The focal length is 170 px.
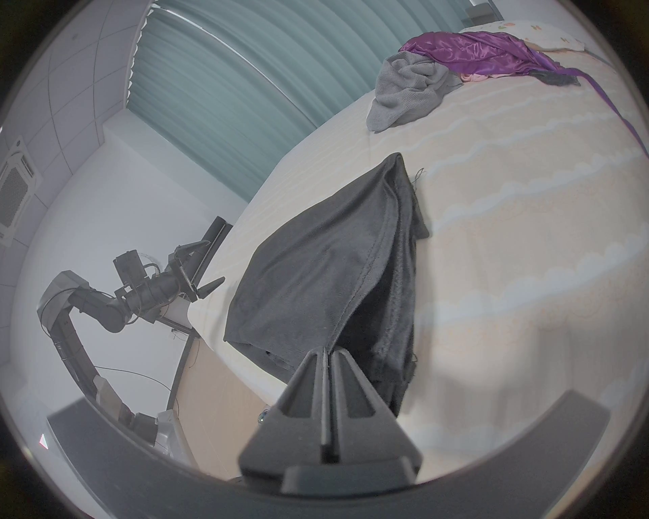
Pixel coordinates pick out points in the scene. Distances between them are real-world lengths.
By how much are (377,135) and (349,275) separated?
0.327 m

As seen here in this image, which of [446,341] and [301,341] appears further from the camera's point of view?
[301,341]

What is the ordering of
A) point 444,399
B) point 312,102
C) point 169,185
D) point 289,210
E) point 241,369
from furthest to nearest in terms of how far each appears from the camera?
point 169,185 → point 312,102 → point 289,210 → point 241,369 → point 444,399

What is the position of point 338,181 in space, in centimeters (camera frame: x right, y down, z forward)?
(2.6, -14.2, 30.1)

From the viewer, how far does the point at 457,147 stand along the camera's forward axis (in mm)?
149

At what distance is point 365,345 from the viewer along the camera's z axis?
0.104 m

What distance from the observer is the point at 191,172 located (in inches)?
75.19

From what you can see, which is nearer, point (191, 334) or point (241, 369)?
point (241, 369)

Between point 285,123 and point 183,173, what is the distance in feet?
5.255

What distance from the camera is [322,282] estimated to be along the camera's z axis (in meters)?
0.152

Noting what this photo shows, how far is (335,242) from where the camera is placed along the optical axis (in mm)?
171

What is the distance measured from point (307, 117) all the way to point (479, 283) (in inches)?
71.43

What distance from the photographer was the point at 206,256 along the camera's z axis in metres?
2.016

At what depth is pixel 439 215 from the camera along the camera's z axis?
13.1 cm

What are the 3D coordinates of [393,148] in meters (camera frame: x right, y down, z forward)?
(0.109, -0.174, 0.237)

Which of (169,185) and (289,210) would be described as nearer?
(289,210)

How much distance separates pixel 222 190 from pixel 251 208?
1.932 m

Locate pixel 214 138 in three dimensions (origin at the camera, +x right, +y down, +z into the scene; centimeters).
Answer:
(-130.6, -145.0, 161.7)

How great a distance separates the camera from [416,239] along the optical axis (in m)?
0.131

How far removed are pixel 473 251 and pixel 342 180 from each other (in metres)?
0.245

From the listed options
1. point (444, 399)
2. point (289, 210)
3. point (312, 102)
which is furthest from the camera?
point (312, 102)

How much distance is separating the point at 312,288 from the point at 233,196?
276.4cm

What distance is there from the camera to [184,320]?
6.487ft
